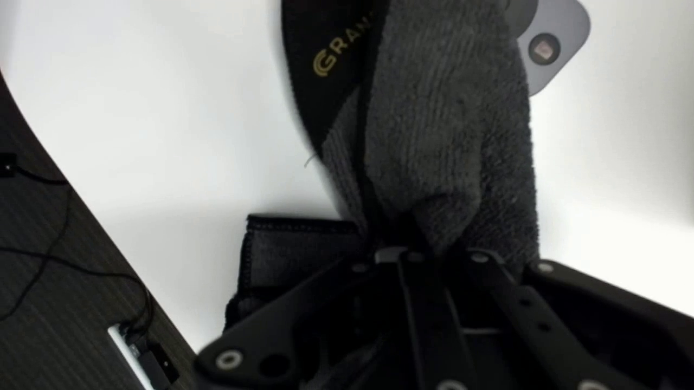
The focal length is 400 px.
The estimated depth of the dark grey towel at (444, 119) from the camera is 14.2 cm.
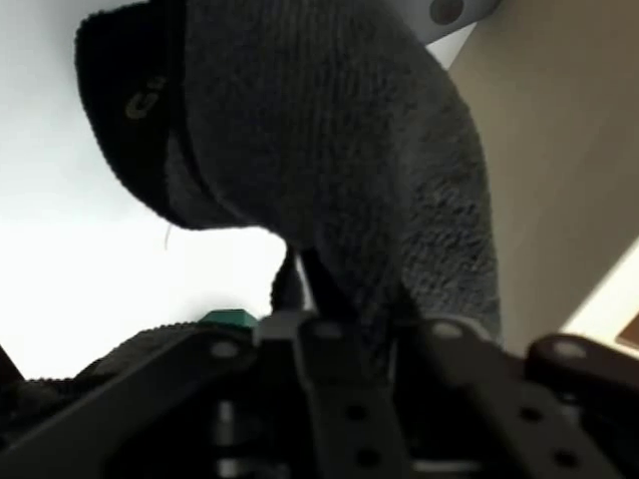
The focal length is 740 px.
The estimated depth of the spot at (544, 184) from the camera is 24.1 cm.
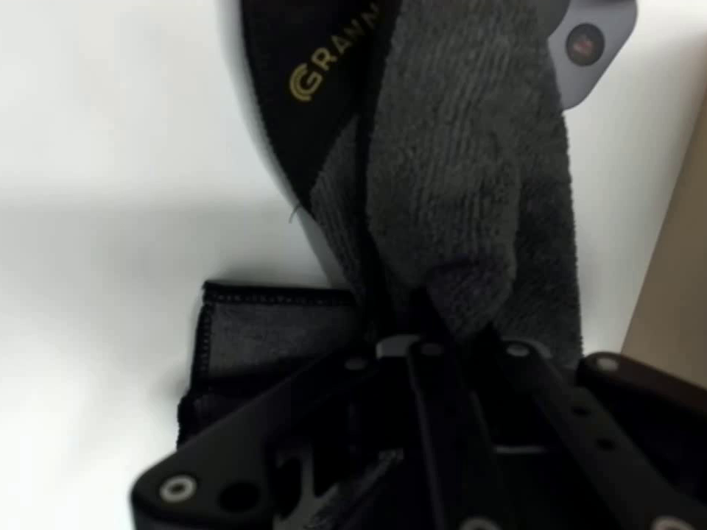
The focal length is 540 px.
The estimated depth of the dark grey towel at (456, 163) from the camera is 14.4 cm.
